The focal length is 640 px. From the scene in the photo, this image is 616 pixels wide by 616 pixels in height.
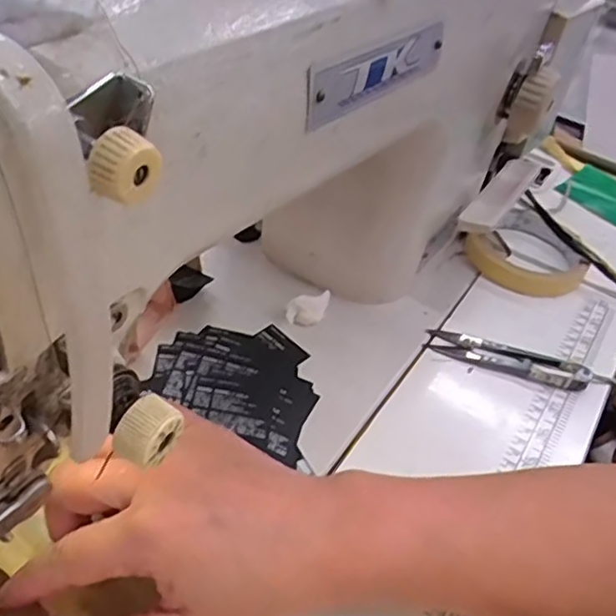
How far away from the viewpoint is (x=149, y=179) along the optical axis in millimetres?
136

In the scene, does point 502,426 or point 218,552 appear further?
point 502,426

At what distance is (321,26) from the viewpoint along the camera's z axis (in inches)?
8.35

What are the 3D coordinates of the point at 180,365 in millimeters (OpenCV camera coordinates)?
(-72, 32, 365)

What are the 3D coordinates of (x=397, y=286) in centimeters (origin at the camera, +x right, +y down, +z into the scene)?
(6.0, -1.4, 43.4)

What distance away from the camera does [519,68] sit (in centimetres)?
40.1

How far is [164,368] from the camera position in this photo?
1.195ft

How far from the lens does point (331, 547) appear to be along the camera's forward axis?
0.25 meters

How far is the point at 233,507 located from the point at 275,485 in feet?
0.08

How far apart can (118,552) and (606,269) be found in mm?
392

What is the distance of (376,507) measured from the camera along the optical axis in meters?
0.26

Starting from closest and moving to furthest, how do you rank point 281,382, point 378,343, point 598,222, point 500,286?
1. point 281,382
2. point 378,343
3. point 500,286
4. point 598,222

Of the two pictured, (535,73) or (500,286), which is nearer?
(535,73)

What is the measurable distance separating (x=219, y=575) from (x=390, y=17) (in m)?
0.22

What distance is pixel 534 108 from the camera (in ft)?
1.30

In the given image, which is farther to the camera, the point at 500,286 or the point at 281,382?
the point at 500,286

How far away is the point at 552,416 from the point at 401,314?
114 millimetres

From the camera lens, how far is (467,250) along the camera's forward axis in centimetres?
49.2

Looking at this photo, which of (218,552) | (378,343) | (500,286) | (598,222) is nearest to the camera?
(218,552)

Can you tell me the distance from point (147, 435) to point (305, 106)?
119 mm

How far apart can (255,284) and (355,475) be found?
18.7 cm

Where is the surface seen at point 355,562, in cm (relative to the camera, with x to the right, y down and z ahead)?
(1.9, 9.8, 24.9)

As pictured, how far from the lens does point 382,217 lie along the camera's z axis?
0.40m
